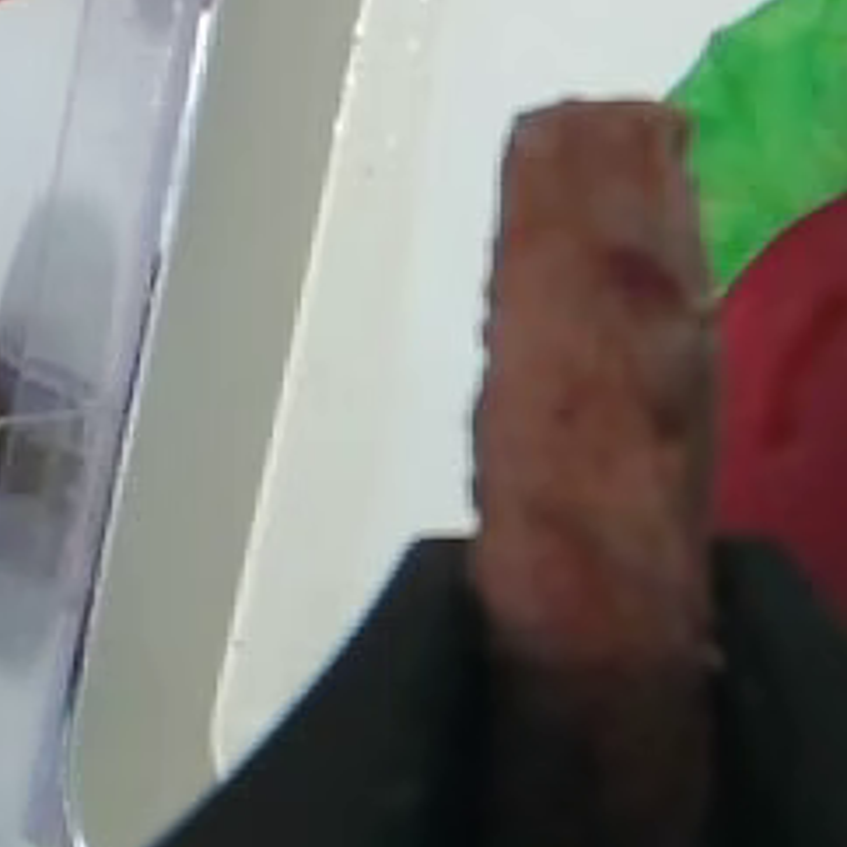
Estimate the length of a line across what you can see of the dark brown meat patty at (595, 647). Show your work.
Real span ≈ 1.3 cm
Edges: (490, 647), (714, 648)
Span in the image = √((714 − 490)² + (648 − 647)²) = 224 px
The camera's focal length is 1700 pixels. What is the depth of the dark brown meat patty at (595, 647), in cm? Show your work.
Distance from the camera = focal length × real span ÷ span in the image = 1700 × 1.3 ÷ 224 = 9.9 cm
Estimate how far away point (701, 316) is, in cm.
10.9
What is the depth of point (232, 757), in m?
0.29
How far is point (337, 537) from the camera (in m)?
0.28
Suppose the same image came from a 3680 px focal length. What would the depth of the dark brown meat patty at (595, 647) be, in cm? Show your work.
Distance from the camera = focal length × real span ÷ span in the image = 3680 × 1.3 ÷ 224 = 21.4 cm
